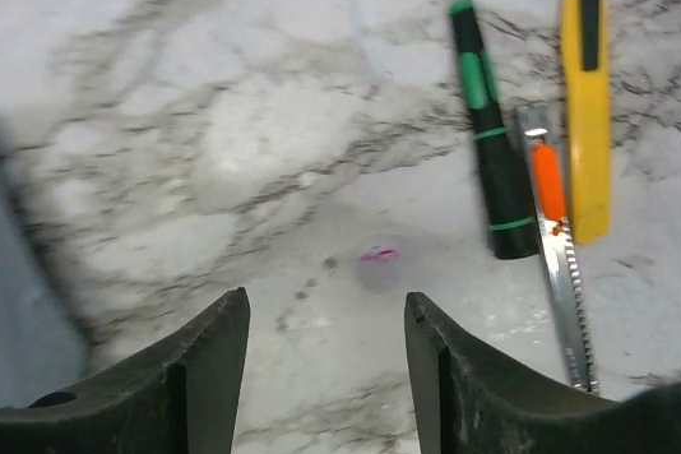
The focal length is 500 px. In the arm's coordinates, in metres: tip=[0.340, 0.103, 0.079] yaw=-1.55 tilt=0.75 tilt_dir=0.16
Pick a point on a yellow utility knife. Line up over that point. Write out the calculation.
Yellow utility knife: pixel (585, 96)
Spot straight below the gripper: (352, 265)
Offset right in the picture ≈ 0.089 m
Offset up in the picture ≈ 0.065 m
Picture right, in the arm's axes = (cos(yaw), sin(yaw)) = (cos(-1.55), sin(-1.55)) = (0.021, -1.000)
Picture up, in the arm's axes = (-sin(yaw), cos(yaw)) = (1.000, 0.021)
Move = offset right × picture right + offset up × picture up = 0.089 × (0.021, -1.000) + 0.065 × (1.000, 0.021) = (0.067, -0.088) m
Goal = tip + move = (0.340, 0.103) + (0.067, -0.088) = (0.407, 0.015) m
Distance to move = √(0.067² + (-0.088)²) = 0.111 m
Lined up to begin with (within 0.02 m)? 0.111 ≥ 0.02, so no
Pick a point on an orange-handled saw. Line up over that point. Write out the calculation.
Orange-handled saw: pixel (555, 236)
Spot straight below the gripper: (352, 265)
Offset right in the picture ≈ 0.080 m
Offset up in the picture ≈ 0.012 m
Picture right, in the arm's axes = (cos(yaw), sin(yaw)) = (cos(-1.55), sin(-1.55)) = (0.021, -1.000)
Picture up, in the arm's axes = (-sin(yaw), cos(yaw)) = (1.000, 0.021)
Move = offset right × picture right + offset up × picture up = 0.080 × (0.021, -1.000) + 0.012 × (1.000, 0.021) = (0.014, -0.080) m
Goal = tip + move = (0.340, 0.103) + (0.014, -0.080) = (0.354, 0.023) m
Distance to move = √(0.014² + (-0.080)²) = 0.081 m
Lined up to begin with (within 0.02 m)? 0.081 ≥ 0.02, so no
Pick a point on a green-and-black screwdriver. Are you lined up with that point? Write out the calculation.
Green-and-black screwdriver: pixel (490, 140)
Spot straight below the gripper: (352, 265)
Offset right in the picture ≈ 0.054 m
Offset up in the picture ≈ 0.050 m
Picture right, in the arm's axes = (cos(yaw), sin(yaw)) = (cos(-1.55), sin(-1.55)) = (0.021, -1.000)
Picture up, in the arm's axes = (-sin(yaw), cos(yaw)) = (1.000, 0.021)
Move = offset right × picture right + offset up × picture up = 0.054 × (0.021, -1.000) + 0.050 × (1.000, 0.021) = (0.051, -0.053) m
Goal = tip + move = (0.340, 0.103) + (0.051, -0.053) = (0.391, 0.050) m
Distance to move = √(0.051² + (-0.053)²) = 0.074 m
Lined up (within 0.02 m)? 0.074 ≥ 0.02, so no
